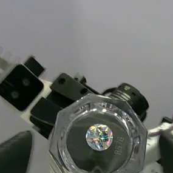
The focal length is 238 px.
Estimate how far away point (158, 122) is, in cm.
82.9
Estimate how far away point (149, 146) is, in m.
0.427
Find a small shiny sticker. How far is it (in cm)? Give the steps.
Position in the image: (99, 136)
Edges: (85, 137), (112, 137)
Size in the image = 112 - 85 = 27 px
Actual size ~ 1.5 cm
Distance from the camera = focal length * actual size / size in the image = 238 * 1.5 / 27 = 13.2 cm
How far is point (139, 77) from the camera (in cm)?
81.0
